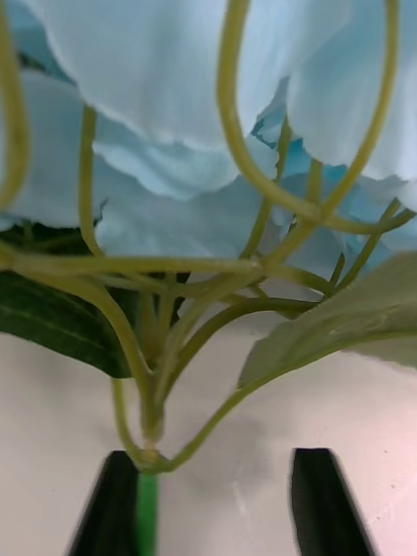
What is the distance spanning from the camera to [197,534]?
0.122 m

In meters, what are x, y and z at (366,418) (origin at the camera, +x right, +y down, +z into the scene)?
(0.049, 0.043, 0.120)

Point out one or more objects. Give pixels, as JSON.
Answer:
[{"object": "pale blue hydrangea puff", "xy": [178, 68]}]

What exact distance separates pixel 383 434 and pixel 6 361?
117 mm

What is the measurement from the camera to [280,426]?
0.120 metres

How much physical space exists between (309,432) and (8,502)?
0.094 m

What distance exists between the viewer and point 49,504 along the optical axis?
12.0 centimetres

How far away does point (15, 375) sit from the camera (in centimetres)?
11.7

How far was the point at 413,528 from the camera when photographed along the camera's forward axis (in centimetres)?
12.3

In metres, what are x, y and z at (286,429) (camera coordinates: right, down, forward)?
(0.024, 0.046, 0.120)

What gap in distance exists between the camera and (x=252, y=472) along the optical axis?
121mm

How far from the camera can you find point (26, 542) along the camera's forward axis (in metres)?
0.121

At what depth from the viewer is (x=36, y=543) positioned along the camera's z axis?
121 millimetres

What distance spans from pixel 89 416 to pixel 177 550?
1.98 inches

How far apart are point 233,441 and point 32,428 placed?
2.40 inches
